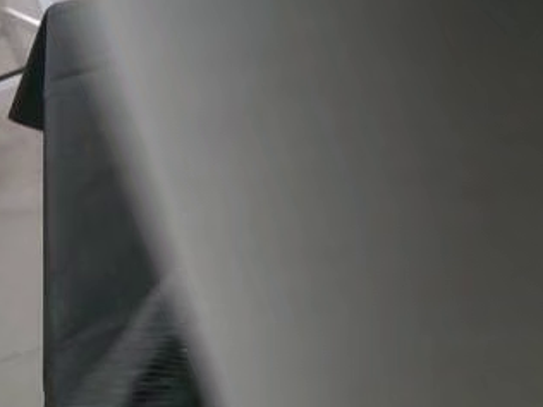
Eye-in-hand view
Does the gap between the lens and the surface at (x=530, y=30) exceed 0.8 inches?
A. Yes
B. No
A

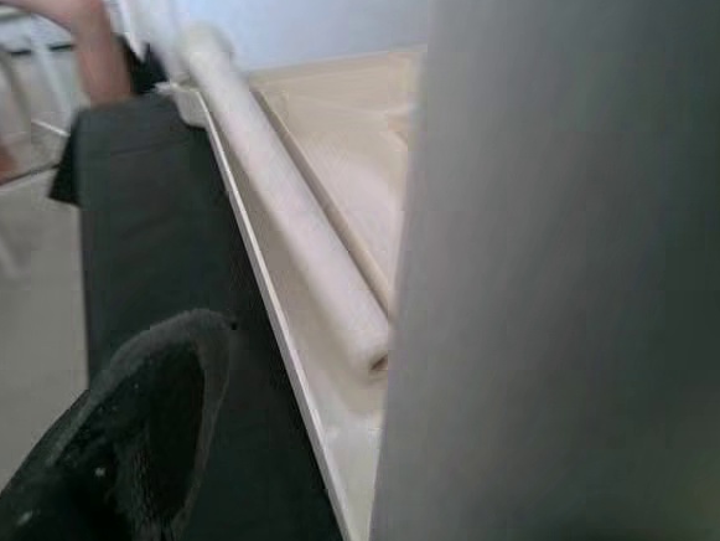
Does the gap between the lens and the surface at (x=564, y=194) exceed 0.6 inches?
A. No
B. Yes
B

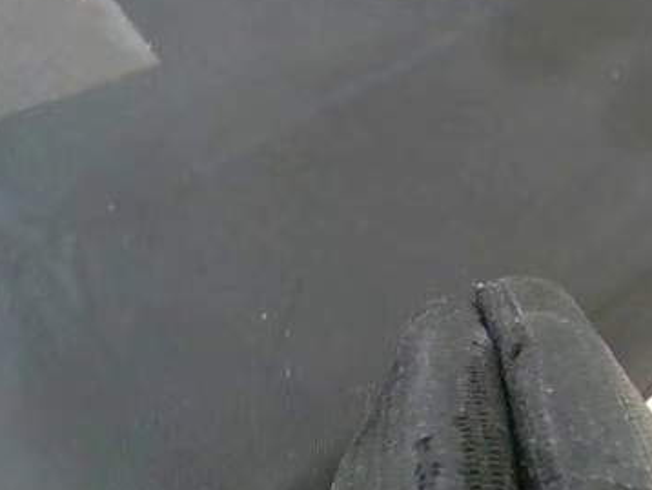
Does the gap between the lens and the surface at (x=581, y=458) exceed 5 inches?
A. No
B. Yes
A

